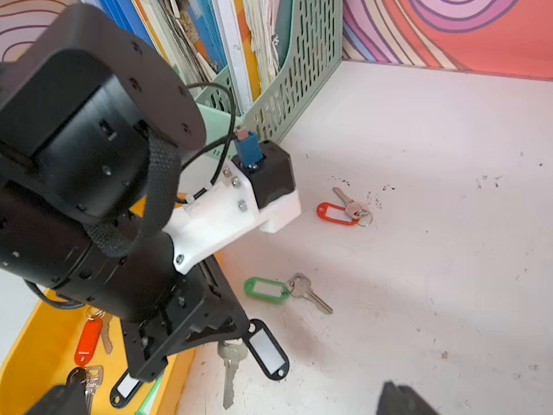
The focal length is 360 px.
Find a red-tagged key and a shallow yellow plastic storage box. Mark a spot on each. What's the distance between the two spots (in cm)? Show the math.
Red-tagged key: pixel (334, 214), depth ~ 41.8 cm
Shallow yellow plastic storage box: pixel (37, 366), depth ~ 35.6 cm
Difference in the image plane ~ 34.3 cm
Depth difference = 41.8 - 35.6 = 6.2 cm
Total distance = sqrt(difference in the image plane**2 + depth difference**2) = sqrt(34.3**2 + 6.2**2) = 34.9 cm
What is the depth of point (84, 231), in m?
0.182
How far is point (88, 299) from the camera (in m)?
0.201
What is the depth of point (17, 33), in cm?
71.9
